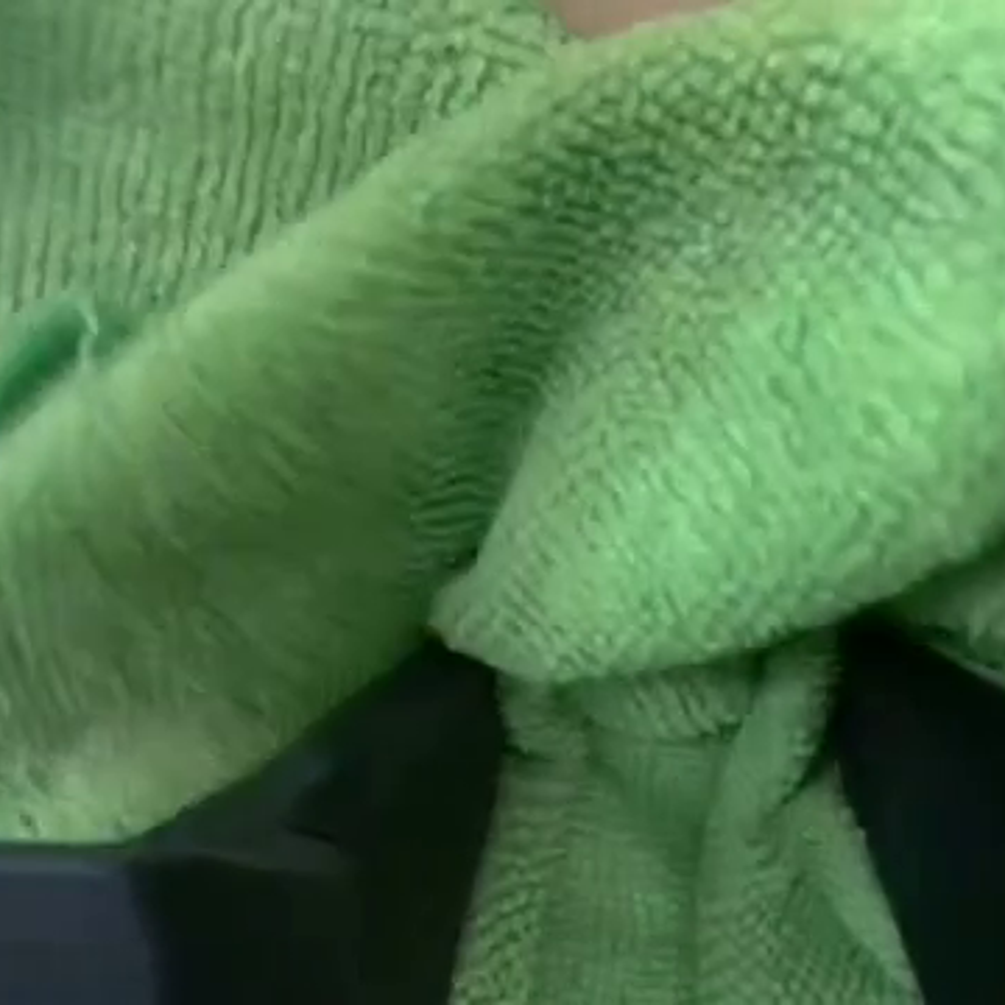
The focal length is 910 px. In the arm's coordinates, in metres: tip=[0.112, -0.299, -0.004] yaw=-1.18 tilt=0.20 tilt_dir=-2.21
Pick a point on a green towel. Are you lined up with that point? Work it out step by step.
Green towel: at (663, 741)
Going straight down, the gripper lands at: (679, 668)
Error right in the picture ≈ -0.005 m
Error up in the picture ≈ 0.006 m, ignoring height (the point only appears below the landing spot because of the viewpoint)
Picture right, in the arm's axes = (cos(yaw), sin(yaw)) = (cos(-1.18), sin(-1.18)) = (0.381, -0.925)
Picture up, in the arm's axes = (-sin(yaw), cos(yaw)) = (0.925, 0.381)
Move = error right × picture right + error up × picture up = -0.005 × (0.381, -0.925) + 0.006 × (0.925, 0.381) = (0.004, 0.007) m
Goal = tip + move = (0.112, -0.299) + (0.004, 0.007) = (0.116, -0.292) m
Length of the move = √(0.004² + 0.007²) = 0.008 m
Lined up (within 0.02 m)? 0.008 < 0.02, so yes
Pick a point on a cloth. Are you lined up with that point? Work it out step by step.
Cloth: at (621, 364)
Going straight down, the gripper lands at: (679, 668)
Error right in the picture ≈ -0.008 m
Error up in the picture ≈ 0.042 m
Picture right, in the arm's axes = (cos(yaw), sin(yaw)) = (cos(-1.18), sin(-1.18)) = (0.381, -0.925)
Picture up, in the arm's axes = (-sin(yaw), cos(yaw)) = (0.925, 0.381)
Move = error right × picture right + error up × picture up = -0.008 × (0.381, -0.925) + 0.042 × (0.925, 0.381) = (0.036, 0.023) m
Goal = tip + move = (0.112, -0.299) + (0.036, 0.023) = (0.148, -0.276) m
Length of the move = √(0.036² + 0.023²) = 0.043 m
Lined up (within 0.02 m)? 0.043 ≥ 0.02, so no
